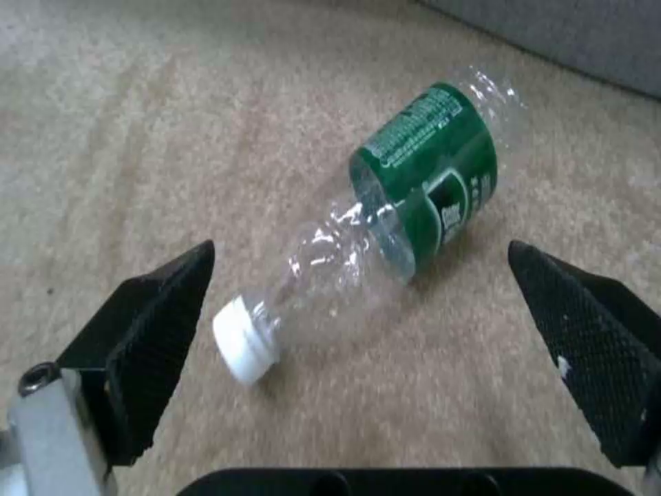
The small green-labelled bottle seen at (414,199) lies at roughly 0.175 metres from the camera.
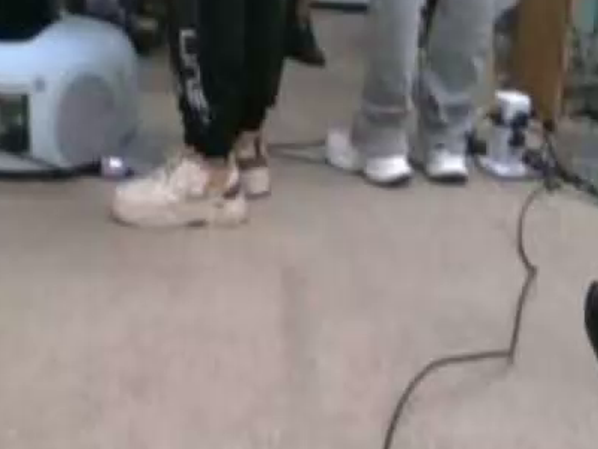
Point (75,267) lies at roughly 1.300 metres from the camera.
